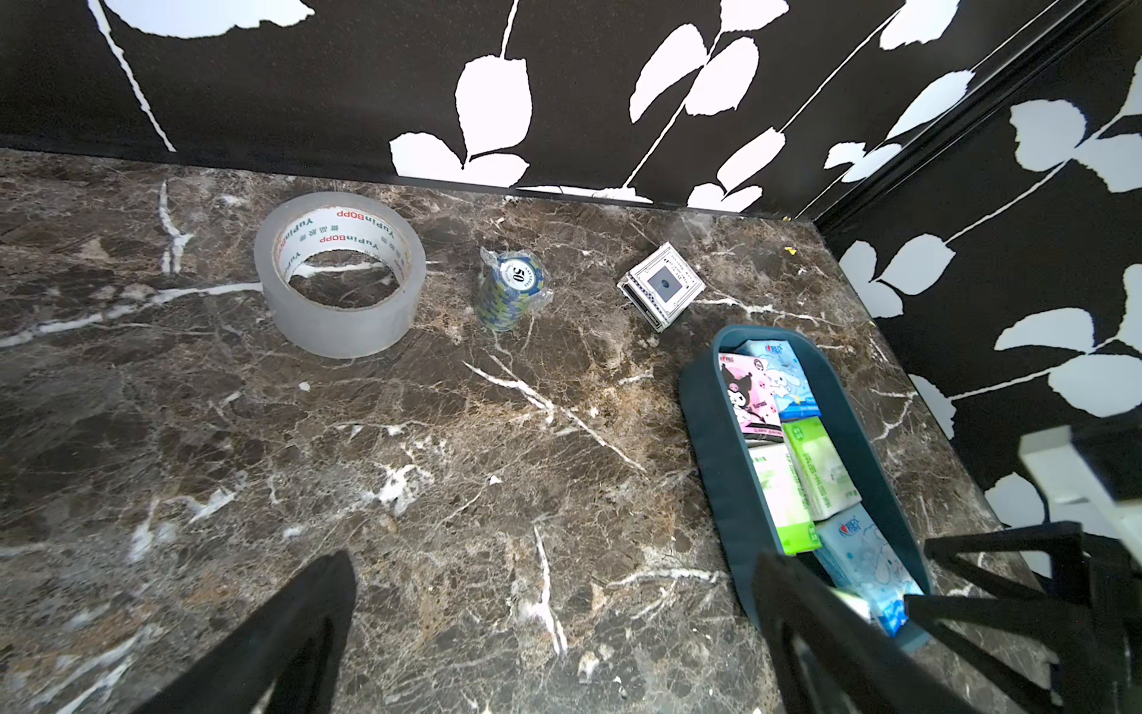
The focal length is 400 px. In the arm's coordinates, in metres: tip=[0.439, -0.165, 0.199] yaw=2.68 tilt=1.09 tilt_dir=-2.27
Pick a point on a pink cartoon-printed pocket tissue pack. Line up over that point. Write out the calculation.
Pink cartoon-printed pocket tissue pack: at (743, 370)
Going straight down, the gripper lands at: (437, 601)
Error right in the picture ≈ 0.224 m
Error up in the picture ≈ 0.162 m
Picture right, in the arm's axes = (cos(yaw), sin(yaw)) = (cos(2.68), sin(2.68)) = (-0.895, 0.445)
Picture up, in the arm's axes = (-sin(yaw), cos(yaw)) = (-0.445, -0.895)
Move = error right * picture right + error up * picture up = 0.224 * (-0.895, 0.445) + 0.162 * (-0.445, -0.895) = (-0.273, -0.045) m
New position = tip + move = (0.439, -0.165) + (-0.273, -0.045) = (0.166, -0.210) m
Distance to move = sqrt((-0.273)^2 + (-0.045)^2) = 0.277 m
Already lined up (within 0.02 m)? 0.277 >= 0.02, so no
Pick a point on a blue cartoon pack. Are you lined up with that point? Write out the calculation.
Blue cartoon pack: at (787, 382)
Going straight down, the gripper lands at: (437, 601)
Error right in the picture ≈ 0.277 m
Error up in the picture ≈ 0.162 m
Picture right, in the arm's axes = (cos(yaw), sin(yaw)) = (cos(2.68), sin(2.68)) = (-0.895, 0.445)
Picture up, in the arm's axes = (-sin(yaw), cos(yaw)) = (-0.445, -0.895)
Move = error right * picture right + error up * picture up = 0.277 * (-0.895, 0.445) + 0.162 * (-0.445, -0.895) = (-0.320, -0.022) m
New position = tip + move = (0.439, -0.165) + (-0.320, -0.022) = (0.119, -0.187) m
Distance to move = sqrt((-0.320)^2 + (-0.022)^2) = 0.321 m
Lined up (within 0.02 m)? 0.321 >= 0.02, so no
